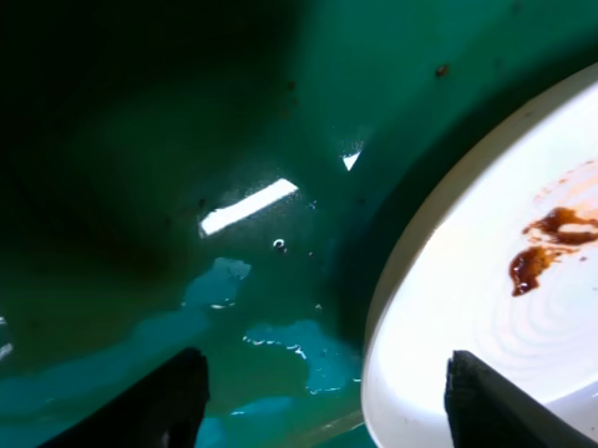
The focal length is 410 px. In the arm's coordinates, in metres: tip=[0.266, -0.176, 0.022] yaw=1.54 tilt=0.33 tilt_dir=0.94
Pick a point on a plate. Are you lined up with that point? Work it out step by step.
Plate: pixel (551, 273)
Going straight down, the gripper lands at: (297, 286)
Error right in the picture: about 0.090 m
Error up in the picture: about -0.014 m, ignoring height (the point only appears above the landing spot because of the viewpoint)
Picture right, in the arm's axes = (cos(yaw), sin(yaw)) = (cos(1.54), sin(1.54)) = (0.031, 1.000)
Picture up, in the arm's axes = (-sin(yaw), cos(yaw)) = (-1.000, 0.031)
Move = error right * picture right + error up * picture up = 0.090 * (0.031, 1.000) + (-0.014) * (-1.000, 0.031) = (0.017, 0.090) m
Target = tip + move = (0.266, -0.176) + (0.017, 0.090) = (0.283, -0.086) m
Length of the move = sqrt(0.017^2 + 0.090^2) = 0.092 m
Lined up (within 0.02 m)? 0.092 >= 0.02, so no
